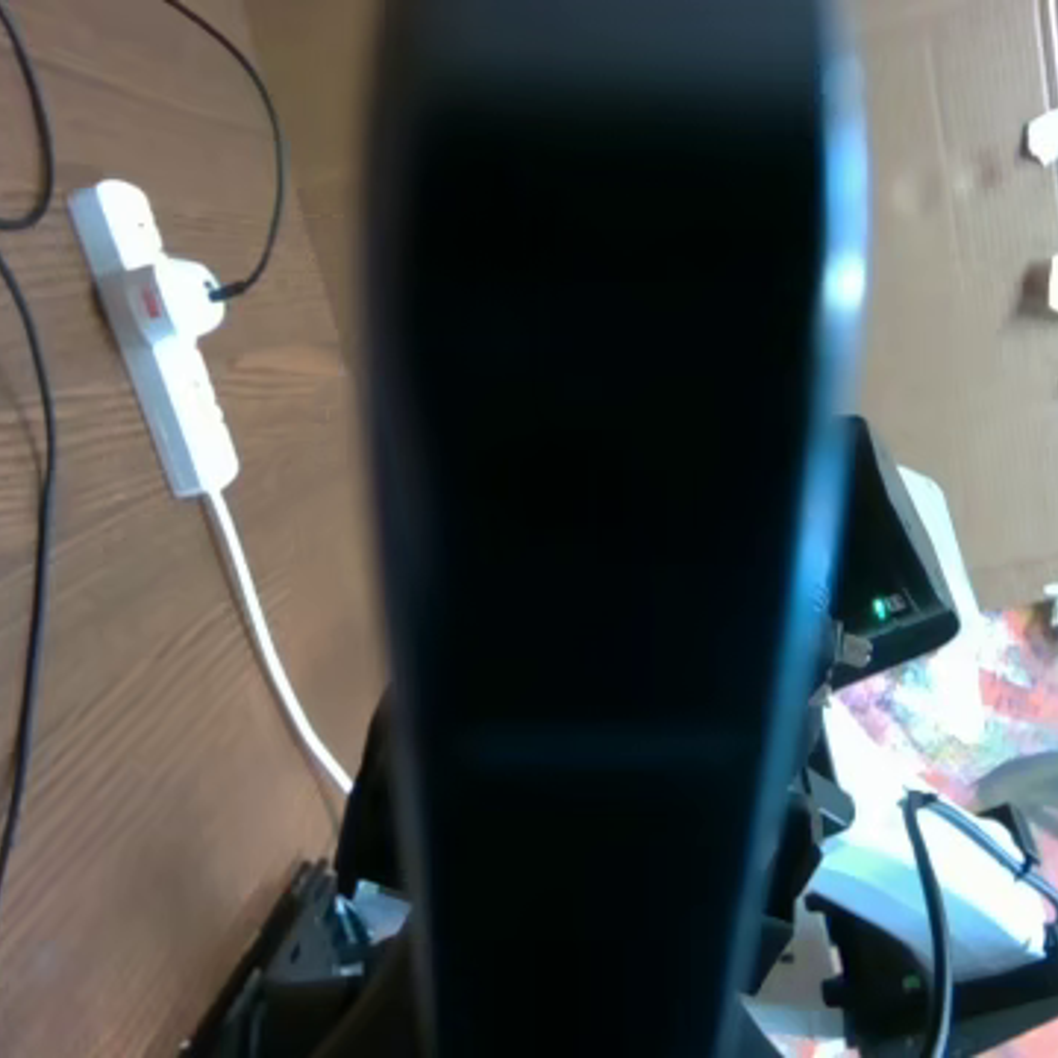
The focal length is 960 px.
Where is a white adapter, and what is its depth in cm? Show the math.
Pixel: (151, 283)
Endpoints: (116, 180), (228, 480)
Apparent span = sqrt((228 - 116)^2 + (480 - 180)^2) = 320 px
Actual span: about 20.6 cm
Distance from the camera = focal length * actual span / apparent span = 960 * 20.6 / 320 = 61.8 cm
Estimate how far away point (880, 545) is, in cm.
23.8
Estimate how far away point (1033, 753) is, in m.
1.087
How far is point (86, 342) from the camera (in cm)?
58.3
